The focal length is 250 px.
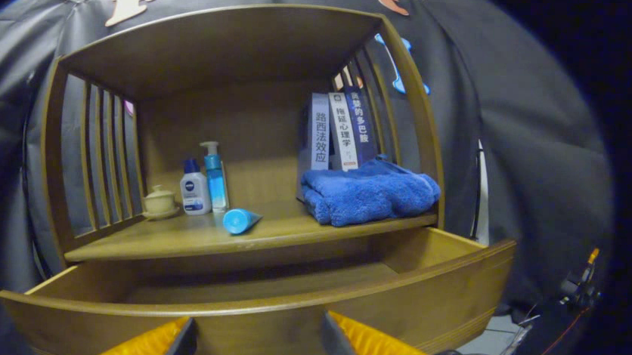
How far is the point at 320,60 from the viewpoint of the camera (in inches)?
21.42

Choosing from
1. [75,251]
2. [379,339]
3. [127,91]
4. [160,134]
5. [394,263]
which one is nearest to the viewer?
[379,339]

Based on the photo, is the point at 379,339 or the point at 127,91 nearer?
the point at 379,339

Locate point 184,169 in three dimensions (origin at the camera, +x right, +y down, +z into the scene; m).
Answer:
(-0.287, -0.030, 0.498)

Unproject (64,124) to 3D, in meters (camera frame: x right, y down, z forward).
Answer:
(-0.694, -0.245, 0.425)

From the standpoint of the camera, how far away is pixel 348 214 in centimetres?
28.7

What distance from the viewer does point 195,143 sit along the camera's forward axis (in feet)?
1.906

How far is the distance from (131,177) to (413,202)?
1.981ft

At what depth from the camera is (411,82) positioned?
1.106 feet

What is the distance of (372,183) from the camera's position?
0.302 m

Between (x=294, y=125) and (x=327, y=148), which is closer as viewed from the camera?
(x=327, y=148)

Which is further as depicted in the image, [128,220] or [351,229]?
[128,220]

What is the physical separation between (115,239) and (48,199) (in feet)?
0.469

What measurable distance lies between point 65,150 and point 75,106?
0.166m

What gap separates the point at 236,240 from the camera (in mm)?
262

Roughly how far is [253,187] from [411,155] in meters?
0.503

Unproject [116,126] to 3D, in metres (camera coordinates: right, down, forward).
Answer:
(-0.446, -0.170, 0.435)

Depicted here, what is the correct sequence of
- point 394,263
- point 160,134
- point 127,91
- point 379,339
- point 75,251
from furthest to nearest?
point 160,134 → point 127,91 → point 394,263 → point 75,251 → point 379,339

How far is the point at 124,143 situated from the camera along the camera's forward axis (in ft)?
1.434

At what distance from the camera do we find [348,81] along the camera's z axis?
569mm

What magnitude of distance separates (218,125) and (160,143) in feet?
0.533

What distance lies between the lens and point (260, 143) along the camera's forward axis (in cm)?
62.8

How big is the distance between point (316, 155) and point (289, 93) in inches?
11.26
